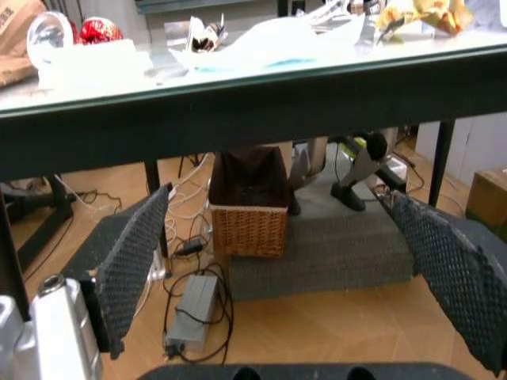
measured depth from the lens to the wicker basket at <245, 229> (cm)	105
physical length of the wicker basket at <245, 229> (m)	0.29
